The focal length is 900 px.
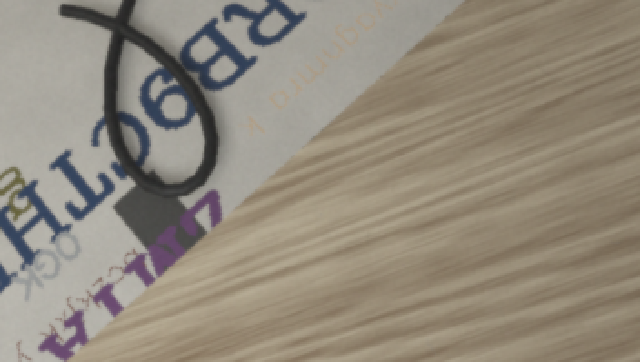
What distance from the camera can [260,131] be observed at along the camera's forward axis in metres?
0.34

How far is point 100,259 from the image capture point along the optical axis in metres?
0.34

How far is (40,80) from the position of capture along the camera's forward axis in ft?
1.21

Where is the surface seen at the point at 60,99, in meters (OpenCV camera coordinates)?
(-0.108, -0.034, 0.364)

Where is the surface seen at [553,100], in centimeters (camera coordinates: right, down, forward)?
(8.1, -2.8, 32.5)

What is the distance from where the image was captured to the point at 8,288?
1.116ft

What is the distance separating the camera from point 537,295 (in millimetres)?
304

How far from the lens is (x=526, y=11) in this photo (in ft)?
1.11

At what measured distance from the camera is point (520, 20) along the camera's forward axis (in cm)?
33.7

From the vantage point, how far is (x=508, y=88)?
33.0 cm

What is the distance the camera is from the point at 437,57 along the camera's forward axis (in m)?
0.34
